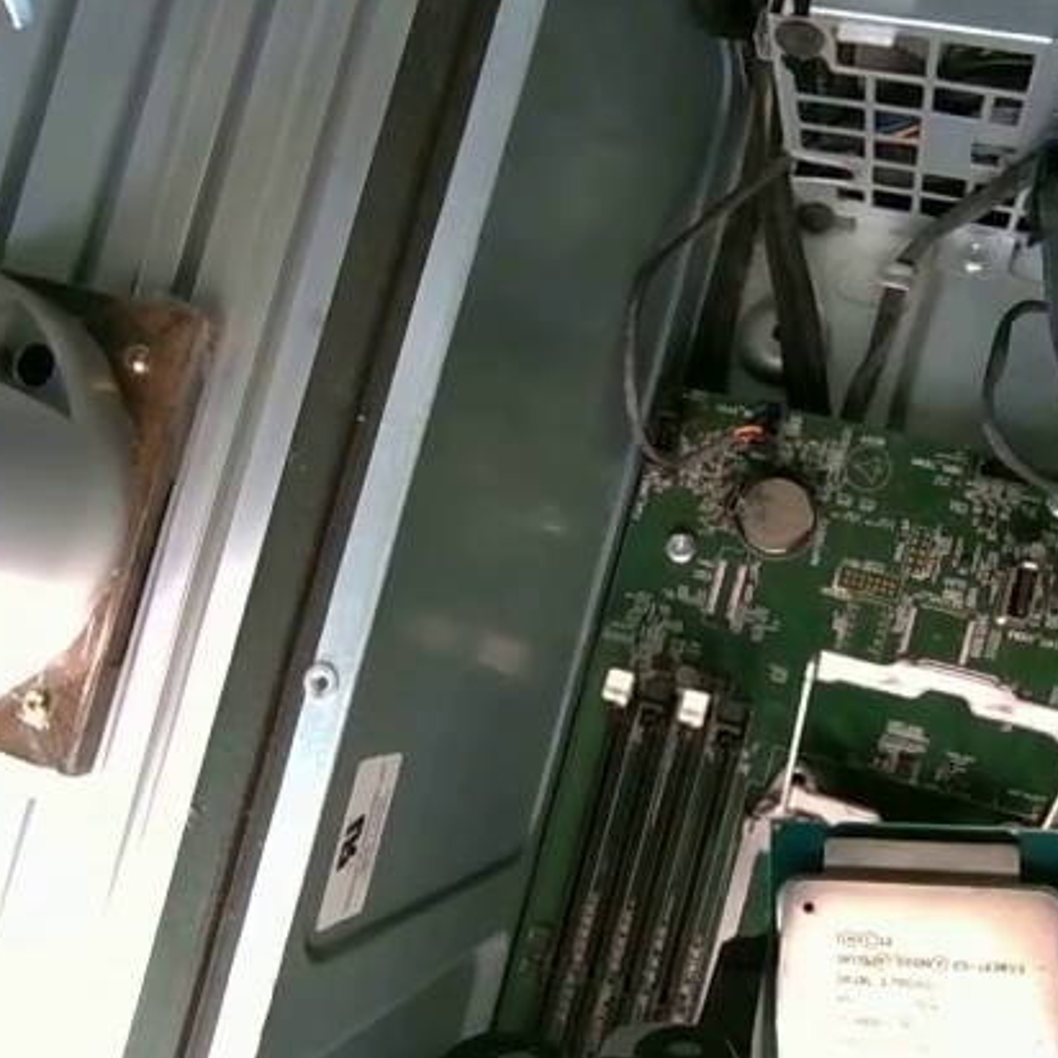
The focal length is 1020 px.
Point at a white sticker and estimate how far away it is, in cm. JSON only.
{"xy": [381, 774], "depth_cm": 17.8}
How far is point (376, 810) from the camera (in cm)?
17.9
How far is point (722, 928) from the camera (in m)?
0.268
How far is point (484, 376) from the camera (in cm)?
17.7
